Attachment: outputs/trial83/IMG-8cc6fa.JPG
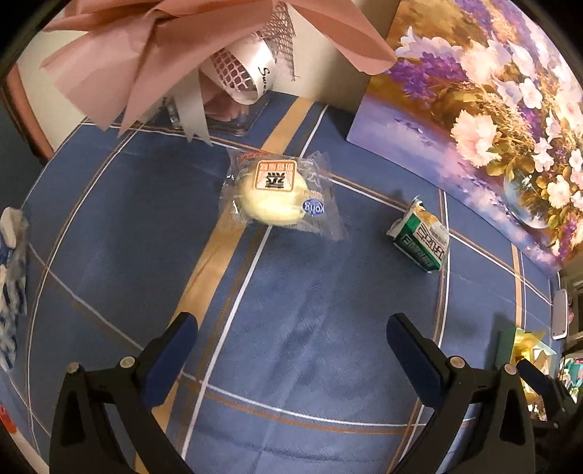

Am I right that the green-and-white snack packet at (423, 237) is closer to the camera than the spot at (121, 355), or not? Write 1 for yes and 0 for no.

0

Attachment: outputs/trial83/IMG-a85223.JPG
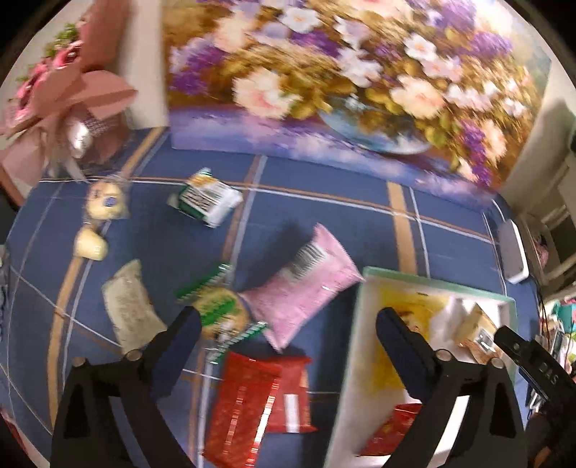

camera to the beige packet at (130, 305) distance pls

About 176 mm.

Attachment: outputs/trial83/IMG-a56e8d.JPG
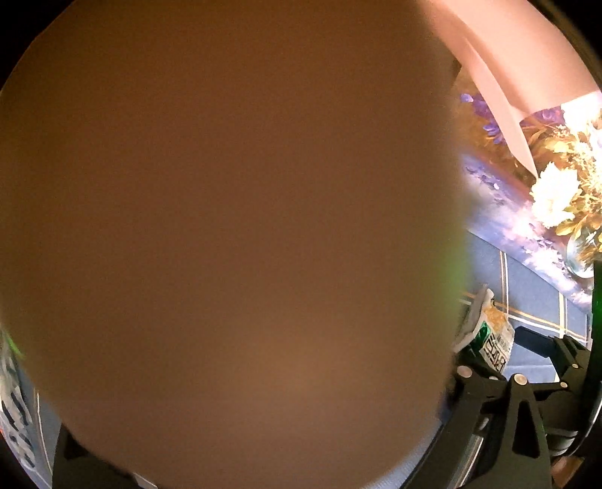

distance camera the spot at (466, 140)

About 120 mm.

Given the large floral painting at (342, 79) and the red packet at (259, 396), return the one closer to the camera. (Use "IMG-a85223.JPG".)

The red packet.

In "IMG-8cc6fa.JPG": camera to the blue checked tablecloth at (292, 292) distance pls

About 180 mm.

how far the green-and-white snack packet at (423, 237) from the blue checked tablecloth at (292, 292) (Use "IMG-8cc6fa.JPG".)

About 134 mm.

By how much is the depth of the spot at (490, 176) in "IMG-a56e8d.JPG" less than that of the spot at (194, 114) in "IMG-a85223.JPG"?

130 mm.

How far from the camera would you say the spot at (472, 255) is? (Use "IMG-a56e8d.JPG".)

About 178 mm.

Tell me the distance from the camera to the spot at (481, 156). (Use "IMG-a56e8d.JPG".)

About 123 mm.

